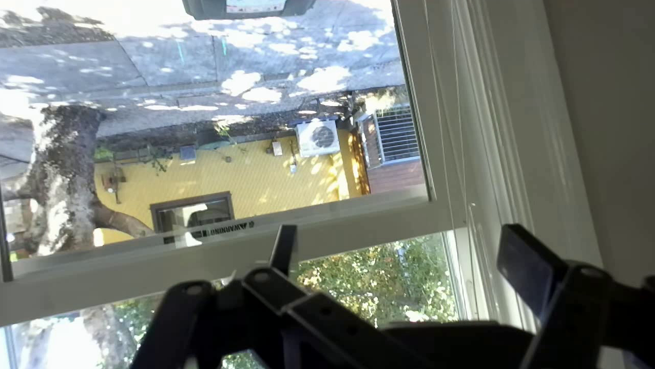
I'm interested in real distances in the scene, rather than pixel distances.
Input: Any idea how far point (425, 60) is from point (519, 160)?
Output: Approx. 0.167 meters
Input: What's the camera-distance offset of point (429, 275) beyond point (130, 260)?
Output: Approx. 0.150 meters
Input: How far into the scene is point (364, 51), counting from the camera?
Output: Approx. 0.517 meters
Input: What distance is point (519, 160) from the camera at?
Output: Approx. 0.440 meters
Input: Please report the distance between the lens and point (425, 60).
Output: Approx. 0.479 meters
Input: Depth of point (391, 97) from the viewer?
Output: Approx. 0.506 meters
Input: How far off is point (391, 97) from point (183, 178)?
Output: Approx. 0.288 meters
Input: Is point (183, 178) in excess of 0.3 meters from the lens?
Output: Yep
